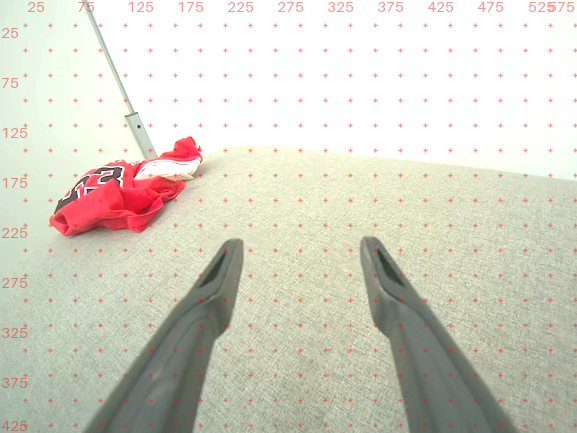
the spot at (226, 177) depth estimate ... 429 mm
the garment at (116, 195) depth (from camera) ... 342 mm
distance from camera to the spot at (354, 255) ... 230 mm
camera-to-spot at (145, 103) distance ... 1015 mm
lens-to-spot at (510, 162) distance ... 434 mm
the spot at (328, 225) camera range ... 269 mm
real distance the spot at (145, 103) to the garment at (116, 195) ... 812 mm
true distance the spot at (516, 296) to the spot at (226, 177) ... 361 mm
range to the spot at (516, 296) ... 169 mm
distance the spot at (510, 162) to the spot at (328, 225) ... 365 mm
